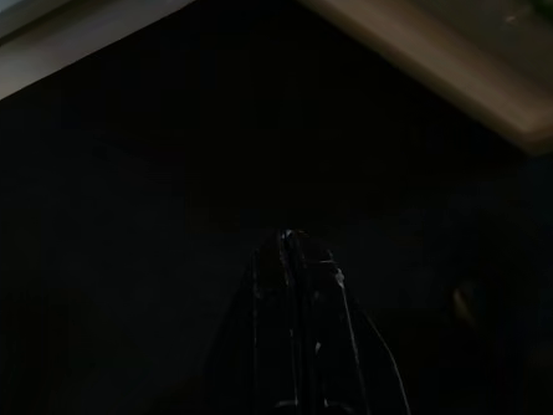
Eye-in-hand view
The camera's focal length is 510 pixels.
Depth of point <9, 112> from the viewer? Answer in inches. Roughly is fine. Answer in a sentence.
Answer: From the lens, point <9, 112> is about 25 inches away.
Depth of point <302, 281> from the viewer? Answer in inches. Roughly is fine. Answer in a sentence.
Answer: From the lens, point <302, 281> is about 3 inches away.
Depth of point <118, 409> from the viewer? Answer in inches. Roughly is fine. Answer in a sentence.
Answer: From the lens, point <118, 409> is about 24 inches away.
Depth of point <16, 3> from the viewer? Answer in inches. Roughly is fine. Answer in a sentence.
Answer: From the lens, point <16, 3> is about 23 inches away.
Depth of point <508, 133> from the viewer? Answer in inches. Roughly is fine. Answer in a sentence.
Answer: From the lens, point <508, 133> is about 24 inches away.
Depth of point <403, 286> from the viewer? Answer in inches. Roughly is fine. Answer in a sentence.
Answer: From the lens, point <403, 286> is about 25 inches away.
